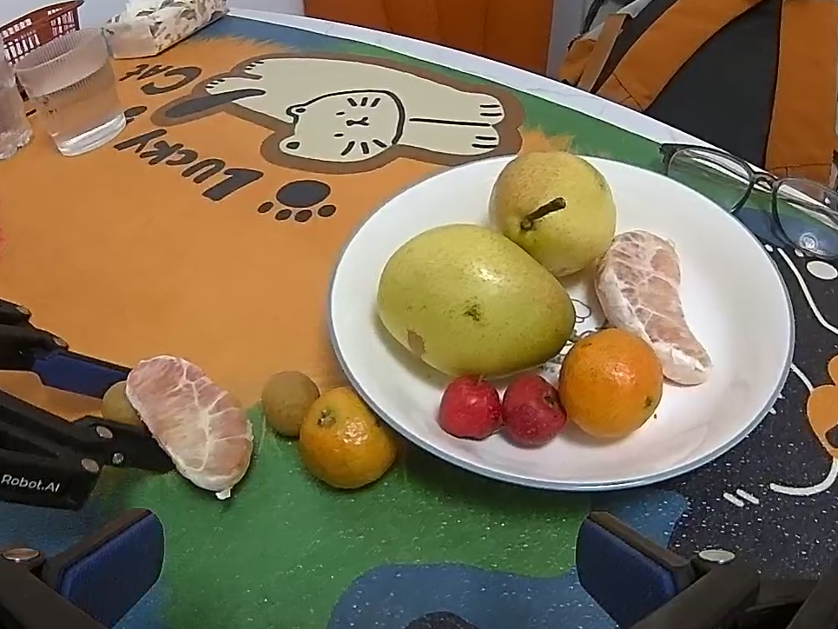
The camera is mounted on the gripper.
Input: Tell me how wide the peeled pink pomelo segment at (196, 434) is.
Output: 37 mm
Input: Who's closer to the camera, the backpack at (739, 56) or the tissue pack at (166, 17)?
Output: the backpack
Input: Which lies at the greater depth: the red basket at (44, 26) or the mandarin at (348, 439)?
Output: the red basket
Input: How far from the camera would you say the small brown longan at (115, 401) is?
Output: 282 mm
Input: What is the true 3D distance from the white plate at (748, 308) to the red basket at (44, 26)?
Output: 916 mm
